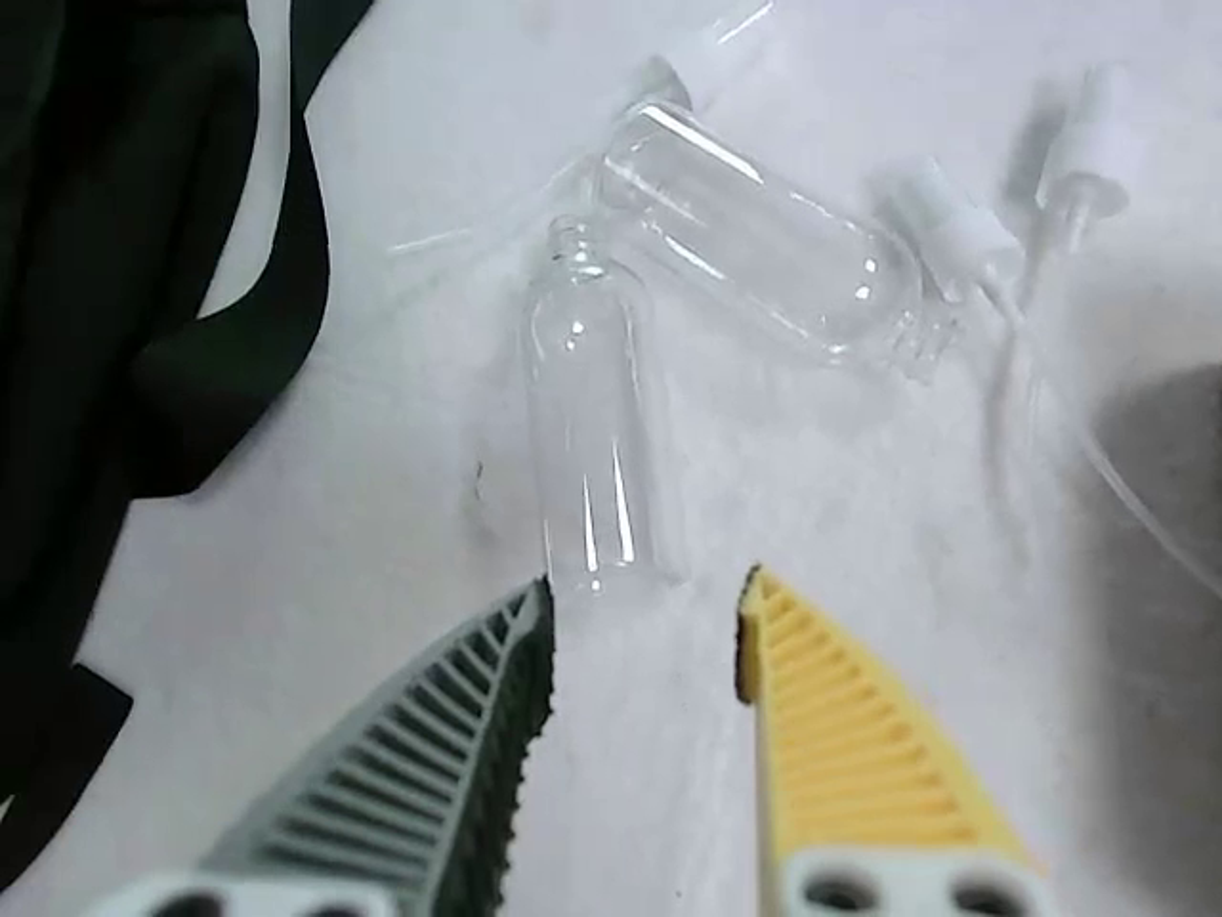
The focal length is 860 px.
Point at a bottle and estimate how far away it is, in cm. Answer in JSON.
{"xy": [596, 396], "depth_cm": 26.7}
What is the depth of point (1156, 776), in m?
0.203
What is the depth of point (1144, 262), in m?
0.236
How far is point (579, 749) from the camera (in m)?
0.239
